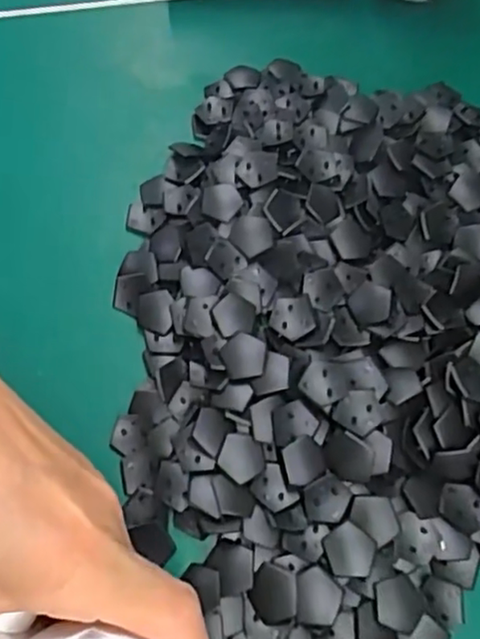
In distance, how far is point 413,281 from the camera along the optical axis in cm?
28.6

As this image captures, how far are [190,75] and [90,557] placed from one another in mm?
250

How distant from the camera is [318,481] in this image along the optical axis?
9.75 inches

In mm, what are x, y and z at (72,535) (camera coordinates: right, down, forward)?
(-47, 60, 179)

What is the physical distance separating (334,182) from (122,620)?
20.3 centimetres

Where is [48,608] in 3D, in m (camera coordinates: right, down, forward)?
(-0.053, 0.079, 0.177)

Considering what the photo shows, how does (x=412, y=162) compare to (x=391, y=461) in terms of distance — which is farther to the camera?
(x=412, y=162)

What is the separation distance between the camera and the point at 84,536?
180 mm

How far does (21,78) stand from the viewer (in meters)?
0.33

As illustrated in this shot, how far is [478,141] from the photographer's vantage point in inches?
12.36

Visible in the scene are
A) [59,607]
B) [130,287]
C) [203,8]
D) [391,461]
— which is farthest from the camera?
[203,8]

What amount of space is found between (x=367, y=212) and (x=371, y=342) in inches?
2.39

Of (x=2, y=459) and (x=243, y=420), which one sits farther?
(x=243, y=420)

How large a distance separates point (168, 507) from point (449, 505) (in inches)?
4.22

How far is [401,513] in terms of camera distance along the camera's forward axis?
0.25 meters

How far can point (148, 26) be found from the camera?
1.103 ft

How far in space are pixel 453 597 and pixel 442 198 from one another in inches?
6.60

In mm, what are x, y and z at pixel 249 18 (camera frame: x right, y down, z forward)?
(6, -173, 345)

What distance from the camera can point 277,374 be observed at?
0.26 metres

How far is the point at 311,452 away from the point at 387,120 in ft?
0.57

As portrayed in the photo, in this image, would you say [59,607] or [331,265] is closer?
[59,607]

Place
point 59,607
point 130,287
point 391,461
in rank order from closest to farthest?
point 59,607 → point 391,461 → point 130,287

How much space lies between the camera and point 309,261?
0.28 meters
